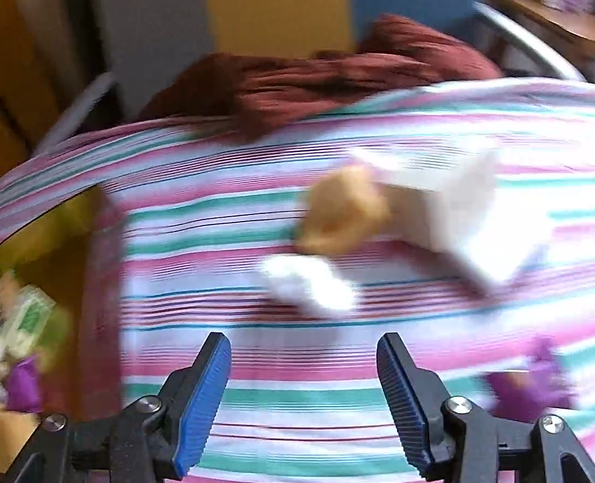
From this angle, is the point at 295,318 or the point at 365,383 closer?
the point at 365,383

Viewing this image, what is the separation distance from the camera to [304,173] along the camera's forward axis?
12.67 inches

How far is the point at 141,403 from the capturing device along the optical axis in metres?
0.074

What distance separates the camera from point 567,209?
0.243m

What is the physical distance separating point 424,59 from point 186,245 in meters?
0.500

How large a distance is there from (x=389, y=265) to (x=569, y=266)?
159 mm

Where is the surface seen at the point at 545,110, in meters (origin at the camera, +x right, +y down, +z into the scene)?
(0.333, -0.180, 0.337)

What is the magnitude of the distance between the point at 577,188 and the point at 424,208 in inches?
8.39

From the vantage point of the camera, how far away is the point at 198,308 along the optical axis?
0.247m

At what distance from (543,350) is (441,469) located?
0.522 feet

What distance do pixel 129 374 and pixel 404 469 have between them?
20.6cm

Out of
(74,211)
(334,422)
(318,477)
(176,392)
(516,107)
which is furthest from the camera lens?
(516,107)

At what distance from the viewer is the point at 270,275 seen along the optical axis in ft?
0.696

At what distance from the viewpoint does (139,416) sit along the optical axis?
0.226ft

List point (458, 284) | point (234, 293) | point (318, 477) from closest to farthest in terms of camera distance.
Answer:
point (318, 477), point (458, 284), point (234, 293)

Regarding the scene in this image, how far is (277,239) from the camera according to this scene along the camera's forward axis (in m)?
0.276

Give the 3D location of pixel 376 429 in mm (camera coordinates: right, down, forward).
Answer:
(47, 111, 173)

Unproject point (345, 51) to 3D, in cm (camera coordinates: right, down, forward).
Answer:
(12.6, -51.4, 79.6)

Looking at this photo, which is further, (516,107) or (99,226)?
(516,107)

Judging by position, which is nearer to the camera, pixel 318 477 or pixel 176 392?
pixel 176 392

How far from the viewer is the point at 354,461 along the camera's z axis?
0.533 ft

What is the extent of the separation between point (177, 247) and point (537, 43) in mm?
812

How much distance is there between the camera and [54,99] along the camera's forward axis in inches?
42.65
